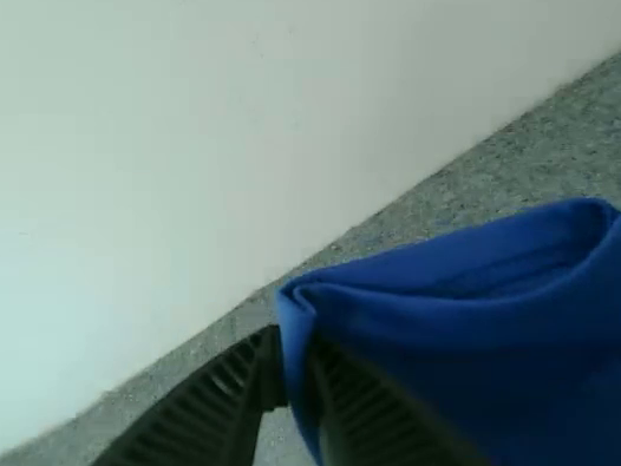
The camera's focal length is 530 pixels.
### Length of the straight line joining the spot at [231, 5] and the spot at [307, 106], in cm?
About 8.7 centimeters

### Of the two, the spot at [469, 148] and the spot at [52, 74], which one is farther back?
The spot at [469, 148]

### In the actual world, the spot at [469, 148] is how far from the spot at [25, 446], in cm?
About 51.9 centimeters

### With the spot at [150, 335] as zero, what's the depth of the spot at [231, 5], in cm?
About -15.5 centimeters

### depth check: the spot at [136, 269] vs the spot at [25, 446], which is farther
The spot at [25, 446]

